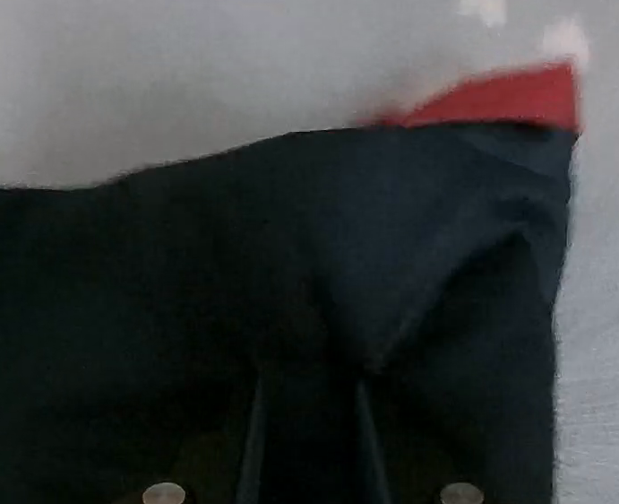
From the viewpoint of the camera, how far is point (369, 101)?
8.64 inches

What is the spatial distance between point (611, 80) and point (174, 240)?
0.611 ft

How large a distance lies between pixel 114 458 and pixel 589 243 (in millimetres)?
160

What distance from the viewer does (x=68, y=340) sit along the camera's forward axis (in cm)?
14.2

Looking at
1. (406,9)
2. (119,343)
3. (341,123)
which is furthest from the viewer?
(406,9)

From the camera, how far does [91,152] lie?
240 millimetres

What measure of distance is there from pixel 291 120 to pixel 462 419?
0.476 feet

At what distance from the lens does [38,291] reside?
15.0cm

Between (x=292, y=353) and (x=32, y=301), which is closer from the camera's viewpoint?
(x=292, y=353)

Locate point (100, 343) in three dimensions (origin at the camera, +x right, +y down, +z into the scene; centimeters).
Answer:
(-5.6, 2.5, 13.9)

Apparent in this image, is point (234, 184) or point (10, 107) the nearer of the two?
point (234, 184)

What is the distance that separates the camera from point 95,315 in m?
0.143

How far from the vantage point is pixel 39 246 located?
0.512 feet

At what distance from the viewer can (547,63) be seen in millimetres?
212

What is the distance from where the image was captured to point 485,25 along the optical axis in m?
0.231

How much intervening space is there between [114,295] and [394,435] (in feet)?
0.280

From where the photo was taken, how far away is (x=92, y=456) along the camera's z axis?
0.129 meters

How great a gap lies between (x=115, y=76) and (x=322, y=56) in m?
0.110

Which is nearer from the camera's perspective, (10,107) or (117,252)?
(117,252)

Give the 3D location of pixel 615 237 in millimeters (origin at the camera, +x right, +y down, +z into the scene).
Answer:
(105, -5, 167)

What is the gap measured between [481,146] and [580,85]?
94 millimetres

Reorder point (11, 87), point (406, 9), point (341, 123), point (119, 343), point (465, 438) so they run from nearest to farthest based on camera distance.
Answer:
point (465, 438) < point (119, 343) < point (341, 123) < point (406, 9) < point (11, 87)

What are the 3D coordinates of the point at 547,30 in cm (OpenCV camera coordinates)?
(10.9, -10.1, 22.1)
